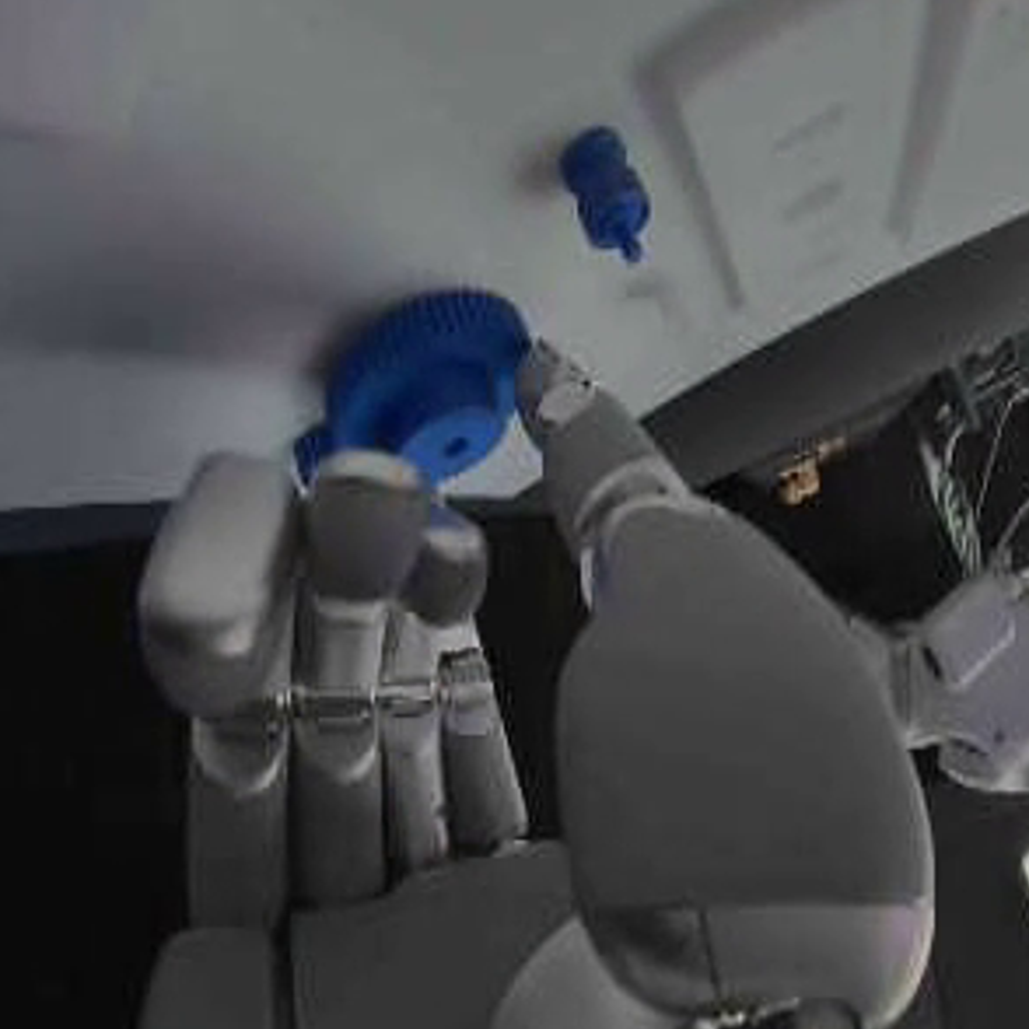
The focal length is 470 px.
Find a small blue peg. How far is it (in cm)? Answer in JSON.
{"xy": [610, 183], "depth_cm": 7.7}
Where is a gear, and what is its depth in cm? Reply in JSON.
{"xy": [428, 397], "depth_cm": 11.5}
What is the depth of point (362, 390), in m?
0.110
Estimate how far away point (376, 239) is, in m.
0.085
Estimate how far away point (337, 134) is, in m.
0.060
